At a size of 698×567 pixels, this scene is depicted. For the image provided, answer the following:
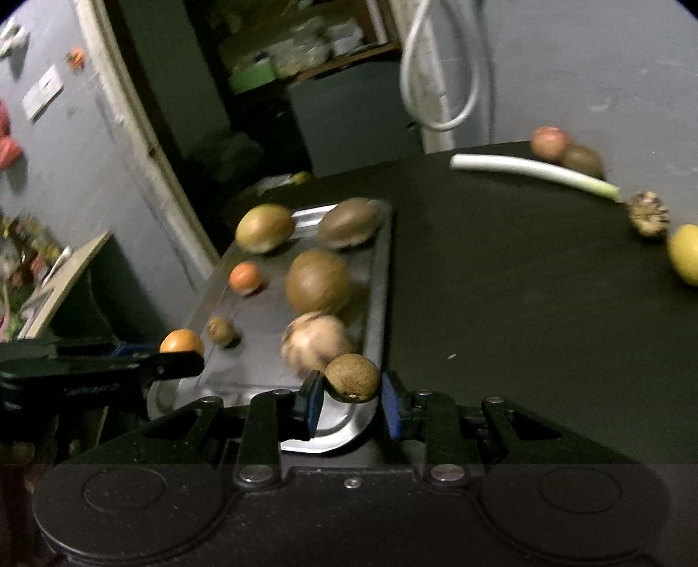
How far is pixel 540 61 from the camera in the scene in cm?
35.7

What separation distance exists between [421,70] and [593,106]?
456mm

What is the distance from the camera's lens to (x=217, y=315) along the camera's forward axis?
1.092 ft

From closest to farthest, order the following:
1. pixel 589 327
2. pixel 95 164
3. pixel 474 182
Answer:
pixel 589 327 → pixel 474 182 → pixel 95 164

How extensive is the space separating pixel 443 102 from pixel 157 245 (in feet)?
2.90

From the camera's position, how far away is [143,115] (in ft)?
2.09

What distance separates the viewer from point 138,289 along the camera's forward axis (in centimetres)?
94.2

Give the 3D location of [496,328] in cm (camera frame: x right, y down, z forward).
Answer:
(11.1, 2.2, 23.6)

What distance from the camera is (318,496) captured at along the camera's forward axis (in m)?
0.05

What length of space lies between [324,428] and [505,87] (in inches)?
27.06

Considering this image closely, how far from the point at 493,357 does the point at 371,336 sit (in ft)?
0.30

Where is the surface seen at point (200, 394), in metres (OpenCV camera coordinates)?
(-0.136, 0.085, 0.260)

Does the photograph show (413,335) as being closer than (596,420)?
No

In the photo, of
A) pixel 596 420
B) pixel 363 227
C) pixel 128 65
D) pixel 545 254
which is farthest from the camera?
pixel 128 65

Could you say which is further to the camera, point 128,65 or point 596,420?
point 128,65

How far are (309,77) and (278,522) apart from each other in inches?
47.23

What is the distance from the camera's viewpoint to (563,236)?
28.8 centimetres

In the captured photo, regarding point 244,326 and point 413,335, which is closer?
point 413,335

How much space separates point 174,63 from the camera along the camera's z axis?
127.3cm

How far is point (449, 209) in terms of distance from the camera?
36.8cm

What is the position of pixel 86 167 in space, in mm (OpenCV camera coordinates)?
(-763, -377, 641)

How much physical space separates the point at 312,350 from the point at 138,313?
43.23 inches

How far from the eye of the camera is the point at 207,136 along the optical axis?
5.226ft
